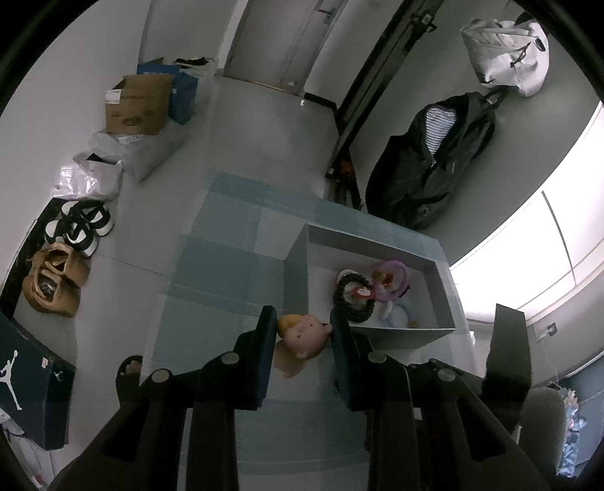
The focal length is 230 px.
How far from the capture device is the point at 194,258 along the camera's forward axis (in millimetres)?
211

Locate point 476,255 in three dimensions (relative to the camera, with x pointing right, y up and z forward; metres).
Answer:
(0.426, 0.005, 0.451)

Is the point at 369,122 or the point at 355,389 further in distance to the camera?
the point at 369,122

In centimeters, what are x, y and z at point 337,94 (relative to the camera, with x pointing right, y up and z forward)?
(35.4, 162.3, 188.7)

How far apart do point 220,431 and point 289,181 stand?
1069 millimetres

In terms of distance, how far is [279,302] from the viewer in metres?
0.223

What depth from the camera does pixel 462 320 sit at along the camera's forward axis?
12.31 inches

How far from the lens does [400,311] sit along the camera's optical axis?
0.274 metres

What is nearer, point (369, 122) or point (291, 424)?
point (291, 424)

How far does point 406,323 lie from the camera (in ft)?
0.872

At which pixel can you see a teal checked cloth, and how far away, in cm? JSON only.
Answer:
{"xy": [233, 265], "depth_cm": 22.6}

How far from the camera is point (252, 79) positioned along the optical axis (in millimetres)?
1767

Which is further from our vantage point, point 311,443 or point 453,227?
point 453,227

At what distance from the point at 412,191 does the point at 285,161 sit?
785 mm

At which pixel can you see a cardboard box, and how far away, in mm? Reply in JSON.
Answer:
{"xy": [138, 103], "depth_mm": 571}

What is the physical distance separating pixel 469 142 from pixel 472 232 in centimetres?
21.4

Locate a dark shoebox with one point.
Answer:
(29, 392)

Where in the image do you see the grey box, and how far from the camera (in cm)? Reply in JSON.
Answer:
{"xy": [376, 333], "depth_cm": 18.0}

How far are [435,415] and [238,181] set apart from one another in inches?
12.52

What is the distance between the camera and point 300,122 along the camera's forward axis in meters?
1.522

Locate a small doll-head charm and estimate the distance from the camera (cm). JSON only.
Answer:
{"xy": [302, 338], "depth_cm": 10.4}

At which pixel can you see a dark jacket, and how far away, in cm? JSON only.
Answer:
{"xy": [431, 166], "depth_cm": 46.2}

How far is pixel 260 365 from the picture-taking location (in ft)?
0.251
